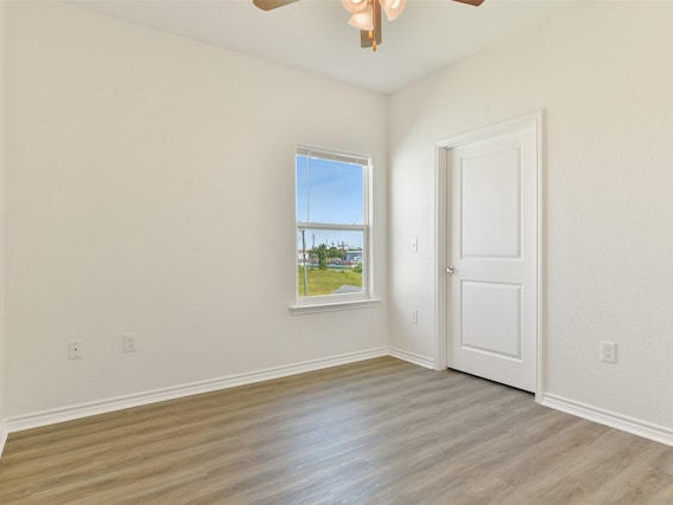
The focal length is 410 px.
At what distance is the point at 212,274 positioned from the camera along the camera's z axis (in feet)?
10.5

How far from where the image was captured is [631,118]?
7.67ft

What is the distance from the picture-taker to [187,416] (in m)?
2.69

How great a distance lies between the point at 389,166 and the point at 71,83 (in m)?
2.67

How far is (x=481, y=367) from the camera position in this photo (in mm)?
3350

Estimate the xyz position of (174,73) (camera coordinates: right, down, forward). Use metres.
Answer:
(-1.18, -1.30, 3.05)

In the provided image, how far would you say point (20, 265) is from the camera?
8.36 ft

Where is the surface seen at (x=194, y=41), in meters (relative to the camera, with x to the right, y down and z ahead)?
(-1.06, -1.57, 3.12)

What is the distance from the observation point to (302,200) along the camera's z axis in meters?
3.69

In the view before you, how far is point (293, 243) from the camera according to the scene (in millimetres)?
3573

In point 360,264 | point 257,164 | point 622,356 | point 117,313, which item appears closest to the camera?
point 622,356

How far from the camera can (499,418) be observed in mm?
2565

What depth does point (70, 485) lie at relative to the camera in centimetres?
193

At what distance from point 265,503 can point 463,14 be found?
9.94ft

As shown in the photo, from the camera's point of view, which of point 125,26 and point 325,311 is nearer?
point 125,26

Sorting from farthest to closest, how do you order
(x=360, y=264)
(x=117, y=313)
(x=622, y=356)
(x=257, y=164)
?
(x=360, y=264) → (x=257, y=164) → (x=117, y=313) → (x=622, y=356)

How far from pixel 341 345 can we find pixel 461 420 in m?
1.52

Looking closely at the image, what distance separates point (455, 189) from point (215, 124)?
205 cm

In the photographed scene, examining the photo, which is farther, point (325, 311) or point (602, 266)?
point (325, 311)

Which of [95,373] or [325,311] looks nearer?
[95,373]

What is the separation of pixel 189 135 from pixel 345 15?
1.40 m

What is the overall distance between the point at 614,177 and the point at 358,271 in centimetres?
229

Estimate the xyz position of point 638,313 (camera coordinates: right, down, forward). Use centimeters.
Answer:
(175, 36, 232)
